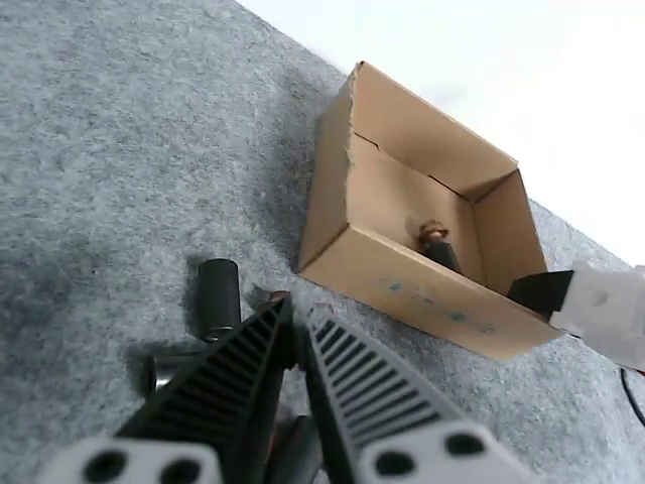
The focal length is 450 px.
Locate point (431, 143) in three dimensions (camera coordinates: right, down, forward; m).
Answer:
(0.083, -0.075, 0.350)

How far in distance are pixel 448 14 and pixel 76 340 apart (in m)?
0.339

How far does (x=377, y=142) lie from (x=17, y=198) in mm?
245

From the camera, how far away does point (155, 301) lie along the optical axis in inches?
7.51

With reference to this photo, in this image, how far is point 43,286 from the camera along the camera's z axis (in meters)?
0.171

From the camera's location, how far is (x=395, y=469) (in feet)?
0.231

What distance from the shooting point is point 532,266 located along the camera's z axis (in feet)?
1.032

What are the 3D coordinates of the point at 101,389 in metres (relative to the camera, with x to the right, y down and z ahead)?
(-0.079, 0.053, 0.163)

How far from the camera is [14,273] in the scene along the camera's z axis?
16.8 centimetres

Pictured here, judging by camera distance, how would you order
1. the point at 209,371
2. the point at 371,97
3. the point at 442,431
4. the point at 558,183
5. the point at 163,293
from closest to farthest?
the point at 442,431, the point at 209,371, the point at 163,293, the point at 371,97, the point at 558,183

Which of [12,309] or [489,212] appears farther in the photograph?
[489,212]

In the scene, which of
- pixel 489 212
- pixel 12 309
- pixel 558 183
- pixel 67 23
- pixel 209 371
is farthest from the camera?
pixel 558 183

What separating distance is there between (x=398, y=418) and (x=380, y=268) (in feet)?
0.477

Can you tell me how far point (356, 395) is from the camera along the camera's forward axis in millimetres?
89

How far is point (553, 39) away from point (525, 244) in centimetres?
16.7

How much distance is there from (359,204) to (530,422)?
17.1cm

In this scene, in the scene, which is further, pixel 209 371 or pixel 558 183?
pixel 558 183

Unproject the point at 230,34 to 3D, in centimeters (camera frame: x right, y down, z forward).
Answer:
(-6.8, -15.1, 33.4)

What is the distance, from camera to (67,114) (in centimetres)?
22.0

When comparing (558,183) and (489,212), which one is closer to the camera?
(489,212)

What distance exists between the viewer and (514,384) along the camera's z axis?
0.290 meters

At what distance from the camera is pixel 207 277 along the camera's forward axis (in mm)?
198

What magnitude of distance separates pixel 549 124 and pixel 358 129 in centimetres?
18.9
